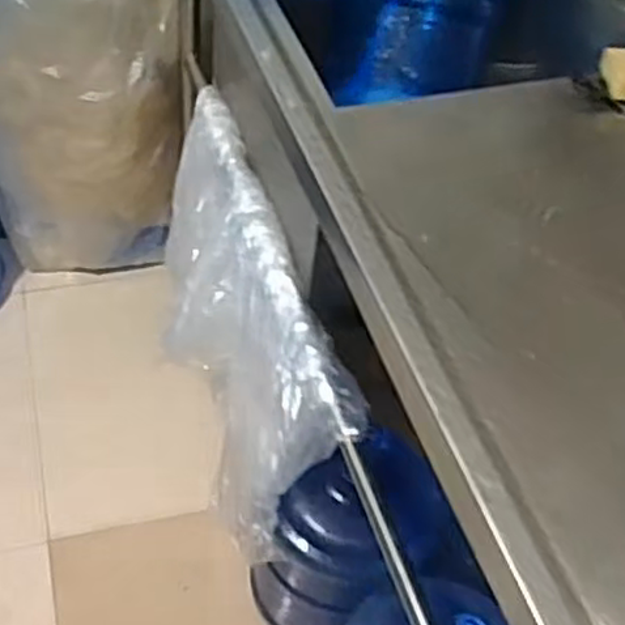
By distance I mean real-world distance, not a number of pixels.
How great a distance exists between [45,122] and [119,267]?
1.452 feet

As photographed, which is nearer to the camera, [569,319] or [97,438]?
[569,319]

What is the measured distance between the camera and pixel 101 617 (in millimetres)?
1432

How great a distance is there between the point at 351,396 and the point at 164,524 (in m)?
0.692

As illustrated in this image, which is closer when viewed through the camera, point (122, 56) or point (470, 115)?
point (470, 115)

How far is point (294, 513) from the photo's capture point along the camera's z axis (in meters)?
1.144

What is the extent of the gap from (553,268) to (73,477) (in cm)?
108.9

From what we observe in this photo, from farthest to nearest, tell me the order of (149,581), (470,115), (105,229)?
(105,229) > (149,581) > (470,115)

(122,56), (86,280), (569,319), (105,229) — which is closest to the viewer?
(569,319)

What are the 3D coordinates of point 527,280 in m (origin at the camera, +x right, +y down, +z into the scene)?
(0.199, -0.030, 0.799)

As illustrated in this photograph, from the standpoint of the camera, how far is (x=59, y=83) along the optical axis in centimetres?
139.0

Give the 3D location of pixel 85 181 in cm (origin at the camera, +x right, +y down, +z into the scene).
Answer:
(-42.7, -24.8, 155.6)

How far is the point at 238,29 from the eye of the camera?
3.273 ft

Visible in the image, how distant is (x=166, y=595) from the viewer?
1.523 meters

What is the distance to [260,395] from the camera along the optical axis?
1137 millimetres

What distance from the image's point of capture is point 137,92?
4.709 feet

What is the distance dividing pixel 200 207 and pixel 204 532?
649 mm

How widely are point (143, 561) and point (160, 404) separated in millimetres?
341

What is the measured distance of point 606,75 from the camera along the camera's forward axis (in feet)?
3.210

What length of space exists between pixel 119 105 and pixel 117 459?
2.264 ft

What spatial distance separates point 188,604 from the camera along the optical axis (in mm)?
1537

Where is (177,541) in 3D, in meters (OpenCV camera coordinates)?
(-0.258, 0.438, 1.575)

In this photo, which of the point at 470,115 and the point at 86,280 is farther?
the point at 86,280
